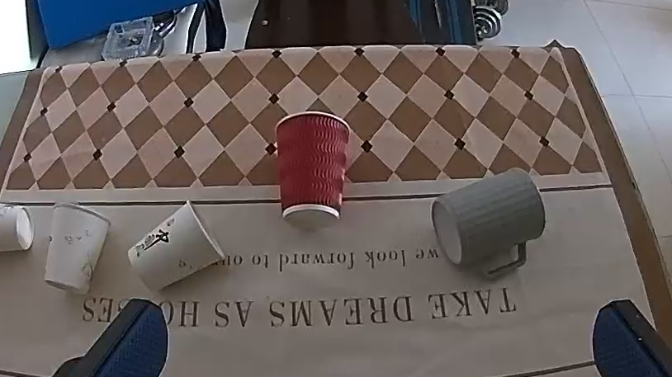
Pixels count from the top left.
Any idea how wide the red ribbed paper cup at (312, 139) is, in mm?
around 74 mm

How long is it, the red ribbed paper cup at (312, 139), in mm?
around 125 mm

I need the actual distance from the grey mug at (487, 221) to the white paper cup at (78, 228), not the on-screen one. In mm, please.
around 445 mm

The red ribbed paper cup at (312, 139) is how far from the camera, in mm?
around 557 mm

